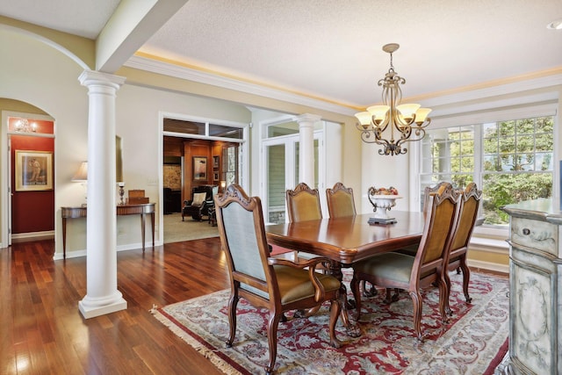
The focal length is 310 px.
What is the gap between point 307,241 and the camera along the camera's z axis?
2.15 metres

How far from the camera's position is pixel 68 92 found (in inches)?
188

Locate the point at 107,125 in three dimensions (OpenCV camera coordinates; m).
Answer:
(-1.54, -0.55, 2.76)

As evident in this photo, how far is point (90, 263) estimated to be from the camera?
2758 mm

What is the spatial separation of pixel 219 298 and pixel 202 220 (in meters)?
6.26

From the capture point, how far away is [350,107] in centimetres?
540

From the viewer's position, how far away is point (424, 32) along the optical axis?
109 inches

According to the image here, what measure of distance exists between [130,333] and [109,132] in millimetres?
1696

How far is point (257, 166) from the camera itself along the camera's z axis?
23.3 ft

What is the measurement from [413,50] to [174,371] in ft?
11.3

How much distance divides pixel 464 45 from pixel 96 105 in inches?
137

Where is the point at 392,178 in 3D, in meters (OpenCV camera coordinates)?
(1.91, -0.15, 5.36)

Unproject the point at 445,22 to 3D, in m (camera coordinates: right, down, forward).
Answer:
(1.37, -1.38, 2.60)

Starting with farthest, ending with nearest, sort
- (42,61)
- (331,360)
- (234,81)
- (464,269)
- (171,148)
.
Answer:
(171,148), (42,61), (234,81), (464,269), (331,360)

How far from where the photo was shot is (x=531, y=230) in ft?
4.95

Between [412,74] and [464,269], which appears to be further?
[412,74]

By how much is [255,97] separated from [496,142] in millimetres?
3482

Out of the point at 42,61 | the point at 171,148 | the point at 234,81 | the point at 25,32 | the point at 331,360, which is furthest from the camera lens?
the point at 171,148

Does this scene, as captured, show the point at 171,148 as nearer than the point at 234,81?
No

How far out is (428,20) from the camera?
2568 mm

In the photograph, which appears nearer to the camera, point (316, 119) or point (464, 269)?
point (464, 269)

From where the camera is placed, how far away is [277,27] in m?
2.70

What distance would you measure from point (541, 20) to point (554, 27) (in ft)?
0.64
